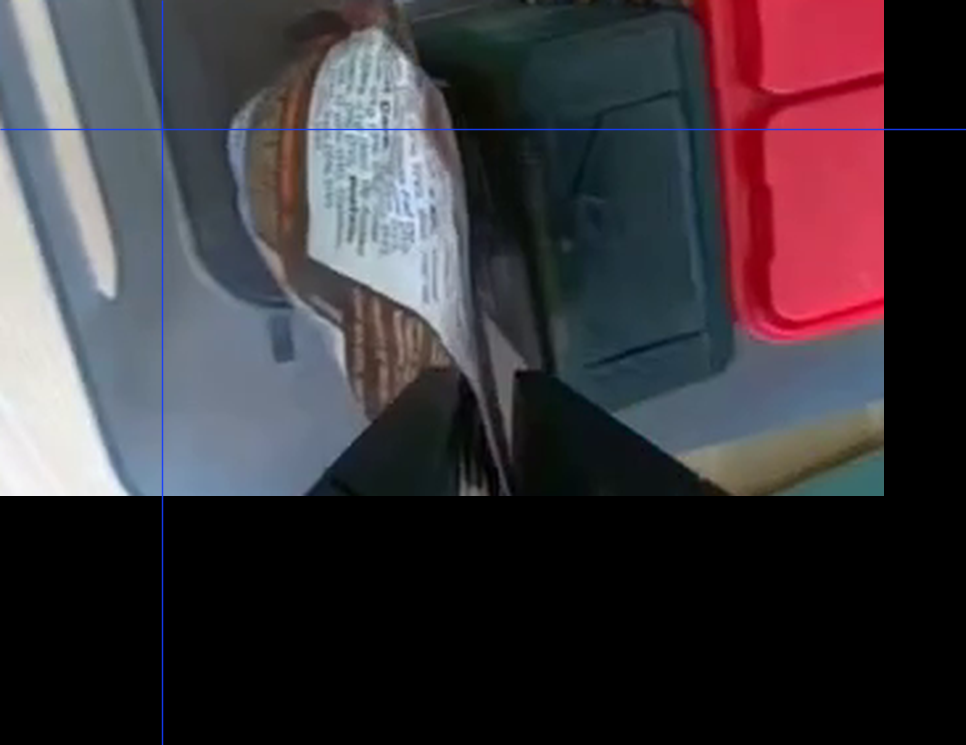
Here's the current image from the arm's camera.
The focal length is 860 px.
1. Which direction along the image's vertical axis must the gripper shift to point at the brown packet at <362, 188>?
up
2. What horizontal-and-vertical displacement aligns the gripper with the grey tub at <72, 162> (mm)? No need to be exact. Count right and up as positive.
(-85, 10)
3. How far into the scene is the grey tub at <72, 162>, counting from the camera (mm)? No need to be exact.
188
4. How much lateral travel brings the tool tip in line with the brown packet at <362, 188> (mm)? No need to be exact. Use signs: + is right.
-17
